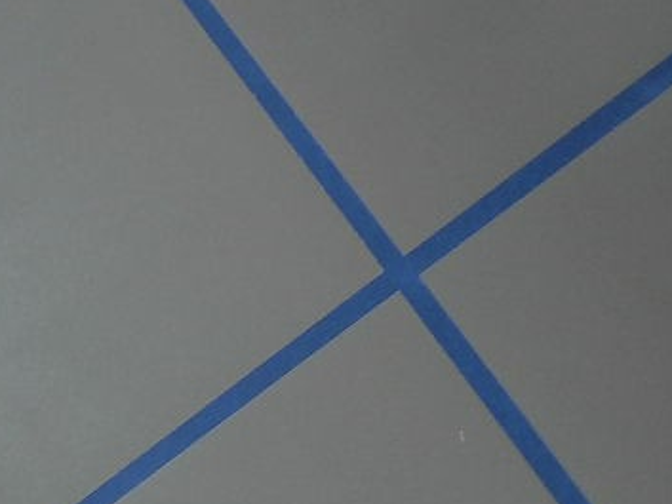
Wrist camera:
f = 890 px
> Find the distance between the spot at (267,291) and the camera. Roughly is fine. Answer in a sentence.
The distance from the camera to the spot at (267,291) is 0.39 metres.
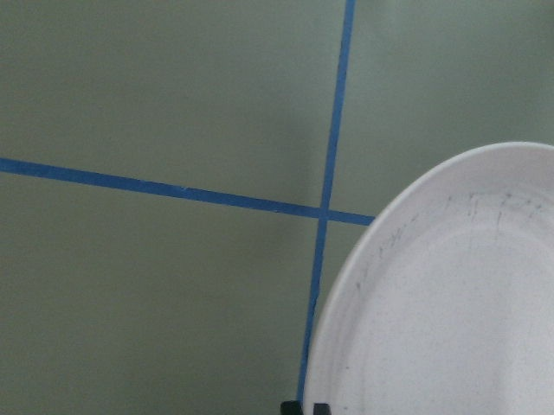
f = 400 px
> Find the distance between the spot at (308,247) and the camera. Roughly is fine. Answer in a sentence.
The distance from the camera to the spot at (308,247) is 0.40 metres.
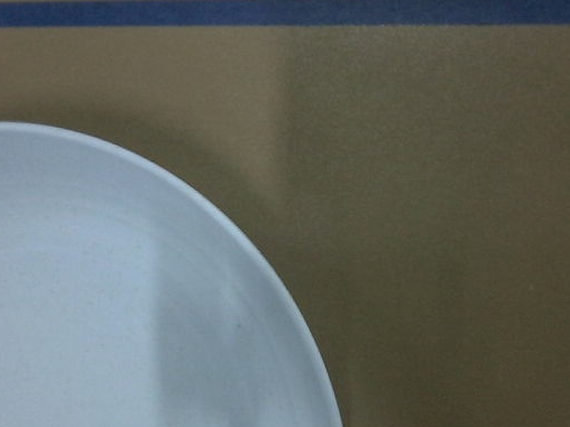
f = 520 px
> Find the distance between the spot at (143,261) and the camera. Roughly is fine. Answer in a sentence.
The distance from the camera to the spot at (143,261) is 0.18 metres.
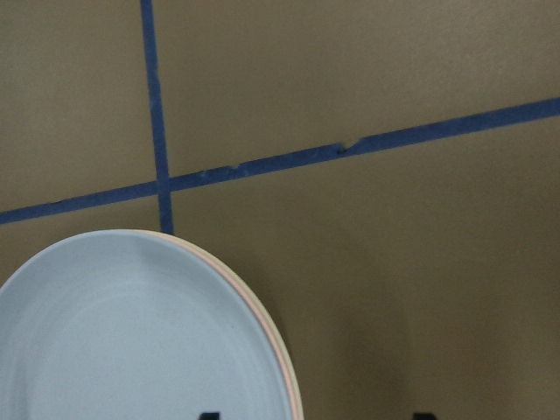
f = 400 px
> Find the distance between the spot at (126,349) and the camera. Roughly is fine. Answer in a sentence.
The distance from the camera to the spot at (126,349) is 0.27 metres.
